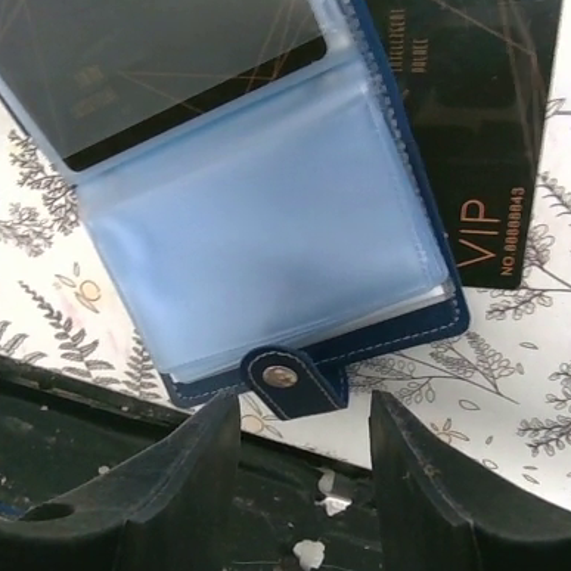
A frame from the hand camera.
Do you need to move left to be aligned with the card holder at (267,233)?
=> Yes.
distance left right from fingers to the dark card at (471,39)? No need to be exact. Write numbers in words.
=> Forty-two millimetres right.
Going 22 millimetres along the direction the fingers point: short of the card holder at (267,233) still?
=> Yes.
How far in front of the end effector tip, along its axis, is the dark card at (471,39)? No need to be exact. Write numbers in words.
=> Sixty-seven millimetres.
